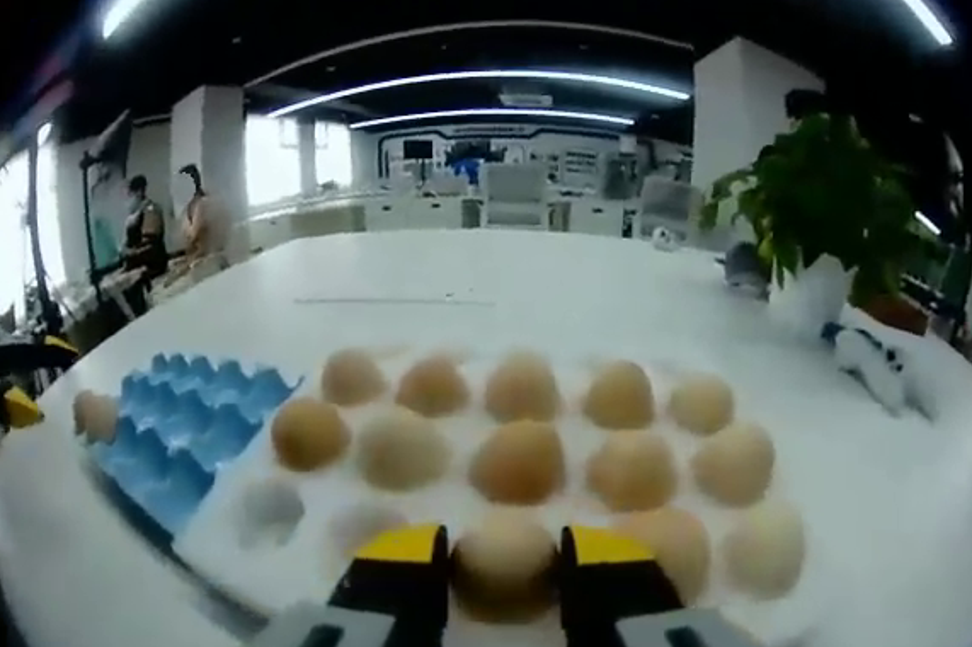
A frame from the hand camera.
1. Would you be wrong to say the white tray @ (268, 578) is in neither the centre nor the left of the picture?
yes
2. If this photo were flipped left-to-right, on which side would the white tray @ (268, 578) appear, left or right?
right
